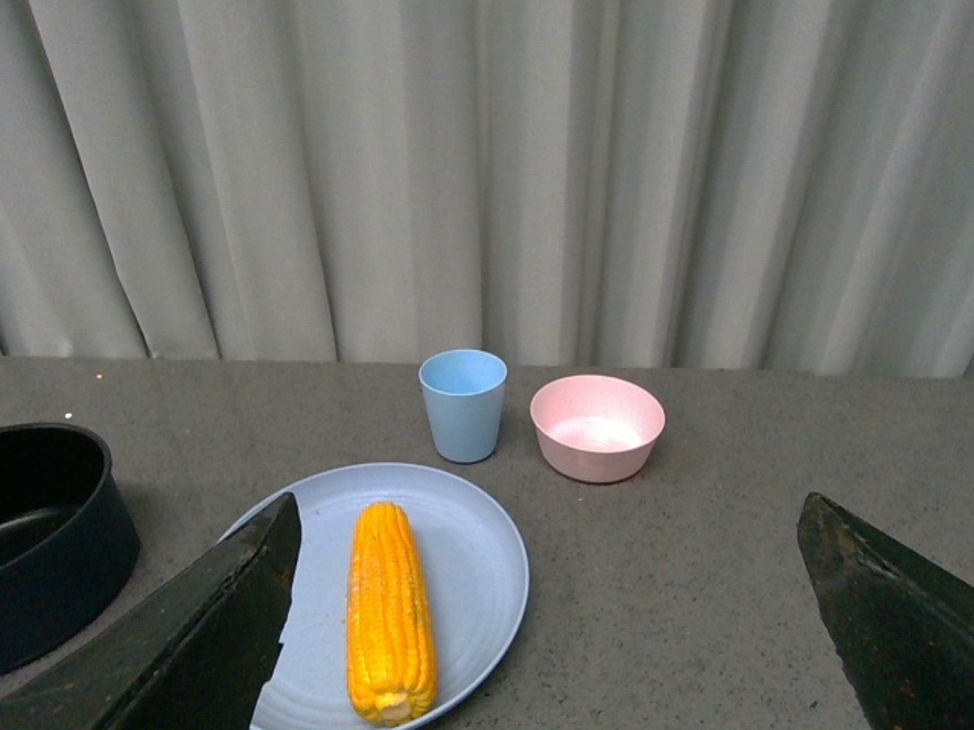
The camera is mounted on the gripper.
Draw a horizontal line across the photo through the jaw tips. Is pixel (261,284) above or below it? In the photo, pixel (261,284) is above the jaw tips.
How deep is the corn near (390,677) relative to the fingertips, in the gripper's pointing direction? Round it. Around 12 centimetres forward.
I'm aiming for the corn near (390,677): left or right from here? I'd say left.
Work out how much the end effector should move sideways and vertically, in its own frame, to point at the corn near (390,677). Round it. You'd move 6 centimetres left and 23 centimetres down.
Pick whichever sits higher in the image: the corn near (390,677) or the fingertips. The fingertips are higher in the image.
